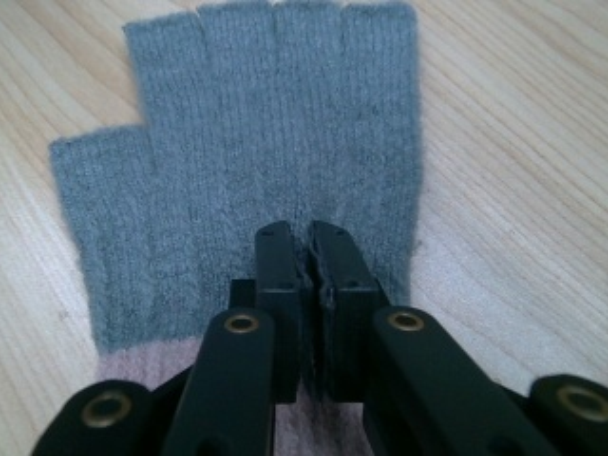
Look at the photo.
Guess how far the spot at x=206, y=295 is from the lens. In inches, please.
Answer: The depth is 3.7 in.
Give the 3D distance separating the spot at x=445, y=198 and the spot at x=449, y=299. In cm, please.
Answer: Somewhere around 3.0 cm.
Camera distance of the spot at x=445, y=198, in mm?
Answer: Somewhere near 127 mm.
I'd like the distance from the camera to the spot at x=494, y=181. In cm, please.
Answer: I'd estimate 13.0 cm.
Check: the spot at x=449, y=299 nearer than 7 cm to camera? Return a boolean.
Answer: false
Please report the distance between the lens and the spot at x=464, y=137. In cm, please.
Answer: Somewhere near 13.3 cm.
